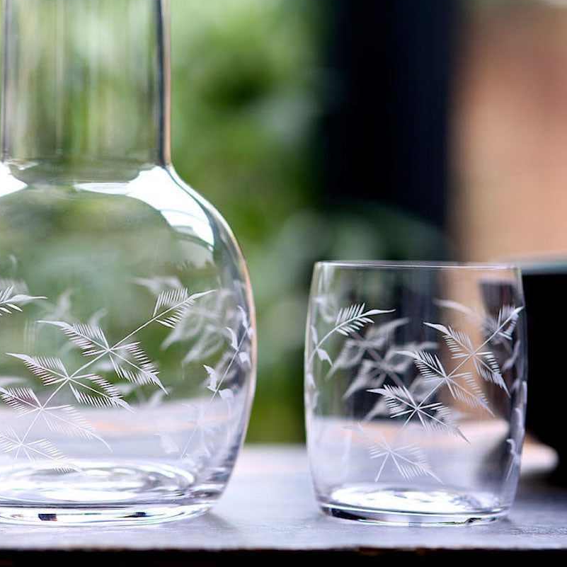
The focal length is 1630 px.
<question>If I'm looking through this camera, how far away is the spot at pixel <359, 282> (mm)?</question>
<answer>548</answer>
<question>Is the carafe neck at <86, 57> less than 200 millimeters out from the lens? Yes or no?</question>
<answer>No</answer>
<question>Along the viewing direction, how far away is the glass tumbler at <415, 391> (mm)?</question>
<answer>537</answer>
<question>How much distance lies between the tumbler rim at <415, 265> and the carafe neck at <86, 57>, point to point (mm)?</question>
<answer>136</answer>
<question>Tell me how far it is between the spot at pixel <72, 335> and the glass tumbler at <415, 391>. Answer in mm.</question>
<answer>115</answer>
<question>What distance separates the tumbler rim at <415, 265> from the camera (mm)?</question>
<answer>539</answer>
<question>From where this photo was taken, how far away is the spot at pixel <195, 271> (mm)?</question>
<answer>555</answer>
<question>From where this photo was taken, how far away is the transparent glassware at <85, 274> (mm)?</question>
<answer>547</answer>
